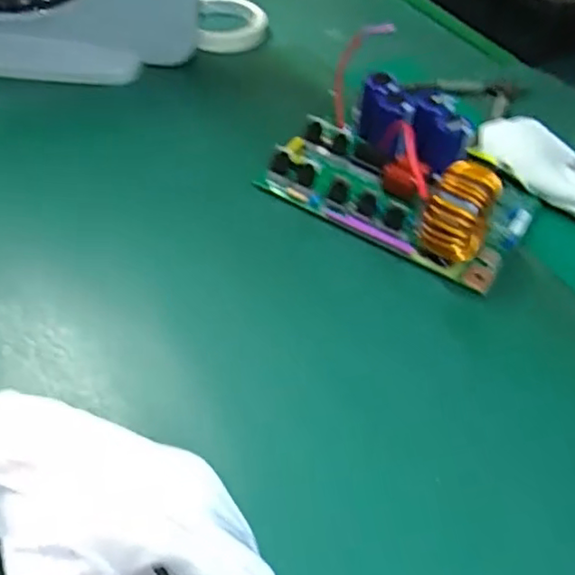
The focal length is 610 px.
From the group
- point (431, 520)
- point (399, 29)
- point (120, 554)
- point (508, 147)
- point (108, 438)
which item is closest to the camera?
point (120, 554)

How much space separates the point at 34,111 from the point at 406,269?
0.362 meters

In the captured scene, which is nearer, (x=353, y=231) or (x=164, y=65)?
(x=353, y=231)

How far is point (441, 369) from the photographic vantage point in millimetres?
424

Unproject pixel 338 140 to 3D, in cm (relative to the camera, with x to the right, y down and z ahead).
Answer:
(4.2, -12.2, 50.9)

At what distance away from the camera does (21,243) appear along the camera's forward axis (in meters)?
0.492

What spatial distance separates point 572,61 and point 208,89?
1.410 ft

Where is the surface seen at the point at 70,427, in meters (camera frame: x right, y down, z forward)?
(-0.094, 0.061, 0.267)

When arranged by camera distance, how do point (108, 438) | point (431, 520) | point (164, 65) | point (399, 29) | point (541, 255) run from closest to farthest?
point (108, 438) → point (431, 520) → point (541, 255) → point (164, 65) → point (399, 29)

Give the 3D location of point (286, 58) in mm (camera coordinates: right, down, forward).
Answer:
(-1, -238, 636)

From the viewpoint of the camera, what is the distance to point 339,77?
0.577 meters

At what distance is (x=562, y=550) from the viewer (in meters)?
0.364

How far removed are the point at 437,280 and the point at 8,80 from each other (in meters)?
0.435

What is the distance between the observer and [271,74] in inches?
24.03

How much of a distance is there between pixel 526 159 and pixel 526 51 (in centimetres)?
26.3

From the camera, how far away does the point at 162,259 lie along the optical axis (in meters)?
0.505

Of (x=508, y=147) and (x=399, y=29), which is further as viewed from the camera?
(x=399, y=29)

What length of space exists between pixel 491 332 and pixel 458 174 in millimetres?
110

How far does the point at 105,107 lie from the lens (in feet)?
1.855

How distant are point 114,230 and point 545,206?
0.354m

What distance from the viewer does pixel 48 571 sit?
21.9 centimetres

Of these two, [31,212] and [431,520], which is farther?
[31,212]

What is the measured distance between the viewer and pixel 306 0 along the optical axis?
0.746 m
